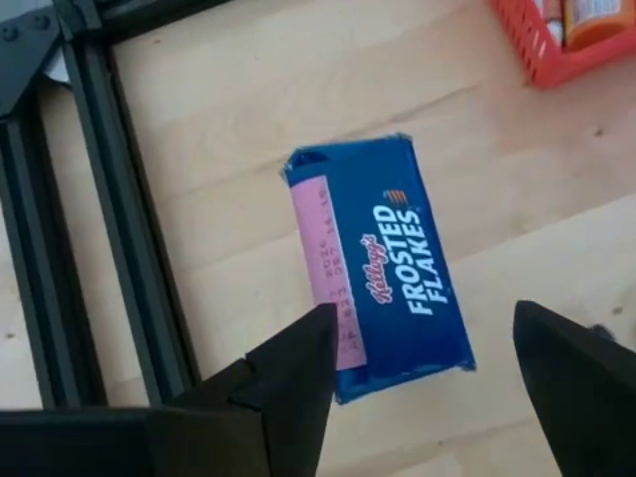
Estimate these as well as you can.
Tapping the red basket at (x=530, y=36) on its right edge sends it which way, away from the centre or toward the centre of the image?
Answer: toward the centre
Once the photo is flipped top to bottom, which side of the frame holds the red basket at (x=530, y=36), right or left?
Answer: right
